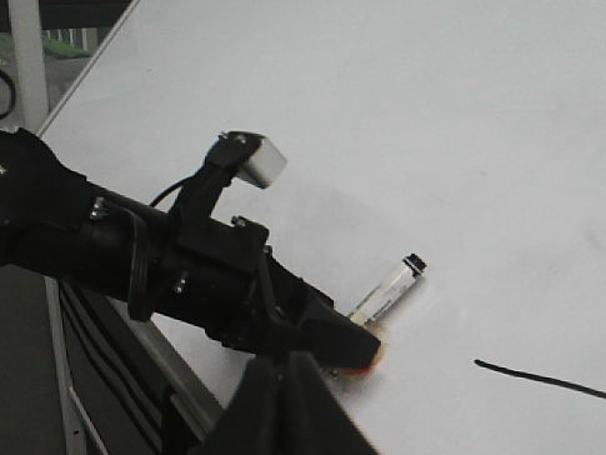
> How far from the camera would you say the spot at (265, 439) is?
The spot at (265, 439) sits about 8.2 cm away.
> How far from the camera would you say the spot at (502, 144) is?
The spot at (502, 144) sits about 41.0 cm away.
> How far from the camera would you say the spot at (84, 441) is?
The spot at (84, 441) sits about 117.8 cm away.
> How far from the camera would you say the spot at (225, 340) is?
The spot at (225, 340) sits about 34.3 cm away.
> How far from the camera would you say the spot at (395, 376) is?
The spot at (395, 376) sits about 38.4 cm away.
> How far from the camera would you say the spot at (91, 93) is?
The spot at (91, 93) sits about 82.2 cm away.
